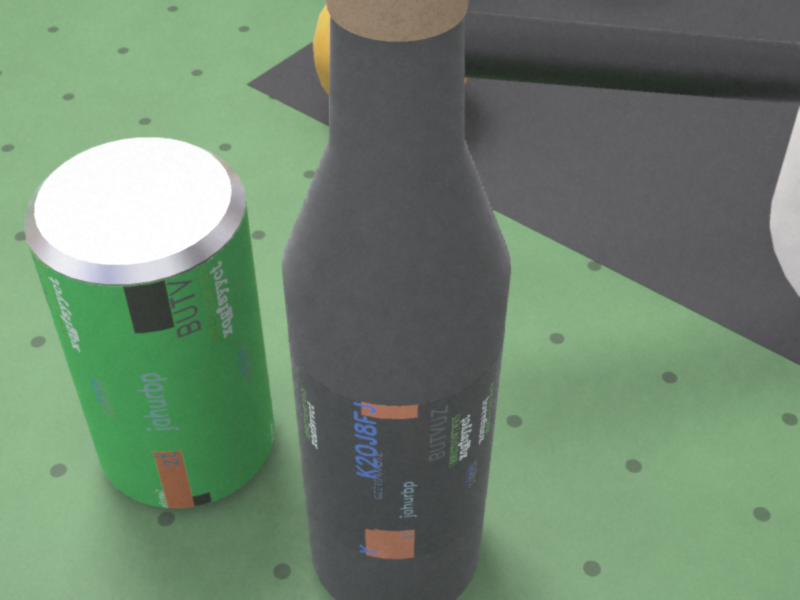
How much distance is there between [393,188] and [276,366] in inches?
8.16

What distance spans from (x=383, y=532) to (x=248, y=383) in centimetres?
7.5

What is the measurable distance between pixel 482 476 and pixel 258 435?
0.096 meters

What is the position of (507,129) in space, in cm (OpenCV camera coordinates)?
(5.4, -8.6, 55.0)

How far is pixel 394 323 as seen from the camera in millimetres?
261

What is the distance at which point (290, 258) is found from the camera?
0.904 ft

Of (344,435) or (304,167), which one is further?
(304,167)

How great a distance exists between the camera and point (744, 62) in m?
0.380

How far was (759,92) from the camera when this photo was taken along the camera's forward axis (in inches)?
15.26

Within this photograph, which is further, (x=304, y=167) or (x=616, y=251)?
(x=304, y=167)

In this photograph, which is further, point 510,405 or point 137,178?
point 510,405

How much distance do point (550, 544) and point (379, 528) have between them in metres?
0.087

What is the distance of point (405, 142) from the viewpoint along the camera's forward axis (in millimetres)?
238

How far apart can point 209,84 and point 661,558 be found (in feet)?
1.124

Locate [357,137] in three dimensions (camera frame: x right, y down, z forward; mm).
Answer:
(-9, -36, 240)

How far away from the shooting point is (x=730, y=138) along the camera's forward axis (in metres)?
0.546

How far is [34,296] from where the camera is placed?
0.467 metres

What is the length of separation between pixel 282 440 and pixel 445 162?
0.196 metres

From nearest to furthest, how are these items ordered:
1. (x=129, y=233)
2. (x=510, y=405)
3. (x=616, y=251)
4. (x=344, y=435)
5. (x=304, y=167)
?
(x=344, y=435)
(x=129, y=233)
(x=510, y=405)
(x=616, y=251)
(x=304, y=167)

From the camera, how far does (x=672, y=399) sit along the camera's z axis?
1.410 ft

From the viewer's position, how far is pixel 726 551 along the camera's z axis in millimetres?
382

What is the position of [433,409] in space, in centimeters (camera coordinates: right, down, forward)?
(0.9, 2.9, 28.4)

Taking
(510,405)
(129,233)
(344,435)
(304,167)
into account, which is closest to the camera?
(344,435)
